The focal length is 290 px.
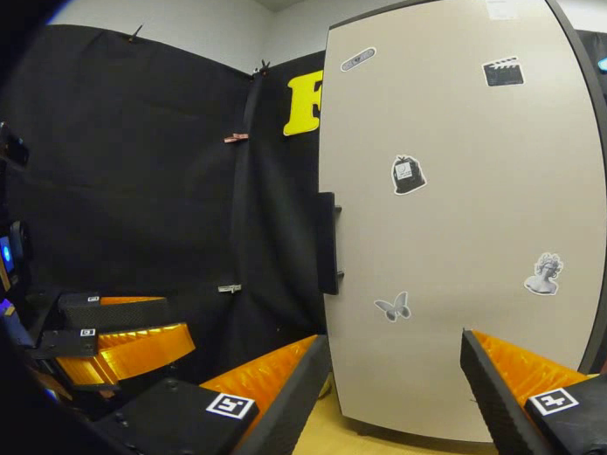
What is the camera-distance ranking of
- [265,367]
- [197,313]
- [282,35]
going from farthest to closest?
[282,35] → [197,313] → [265,367]

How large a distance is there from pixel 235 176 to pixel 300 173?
13.61 inches

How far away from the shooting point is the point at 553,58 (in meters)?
0.175

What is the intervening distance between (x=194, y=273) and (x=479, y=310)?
95.1 centimetres

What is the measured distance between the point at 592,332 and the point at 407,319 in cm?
24.2

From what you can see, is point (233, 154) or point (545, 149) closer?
point (545, 149)

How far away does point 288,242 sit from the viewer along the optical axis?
1020mm

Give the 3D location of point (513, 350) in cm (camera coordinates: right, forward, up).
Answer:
(9.2, 9.2, -7.0)

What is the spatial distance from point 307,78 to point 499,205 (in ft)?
3.499

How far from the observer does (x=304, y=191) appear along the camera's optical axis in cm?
98.7

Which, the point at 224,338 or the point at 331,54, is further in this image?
the point at 224,338

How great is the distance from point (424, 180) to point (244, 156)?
100.7 cm

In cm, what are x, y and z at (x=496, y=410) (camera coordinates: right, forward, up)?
(6.3, 6.5, -8.2)

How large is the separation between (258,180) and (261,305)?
569 millimetres

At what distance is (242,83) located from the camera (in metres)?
1.288

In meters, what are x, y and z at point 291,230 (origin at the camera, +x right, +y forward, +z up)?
(-0.045, 1.013, -0.015)

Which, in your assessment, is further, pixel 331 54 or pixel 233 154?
pixel 233 154

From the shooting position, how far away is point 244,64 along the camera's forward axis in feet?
4.549

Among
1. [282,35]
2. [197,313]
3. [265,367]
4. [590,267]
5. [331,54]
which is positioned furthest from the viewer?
[282,35]

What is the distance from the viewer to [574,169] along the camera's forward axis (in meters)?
0.184

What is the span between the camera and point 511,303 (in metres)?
0.240

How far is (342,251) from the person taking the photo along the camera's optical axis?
38.7 centimetres

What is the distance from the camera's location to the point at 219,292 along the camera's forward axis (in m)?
1.040
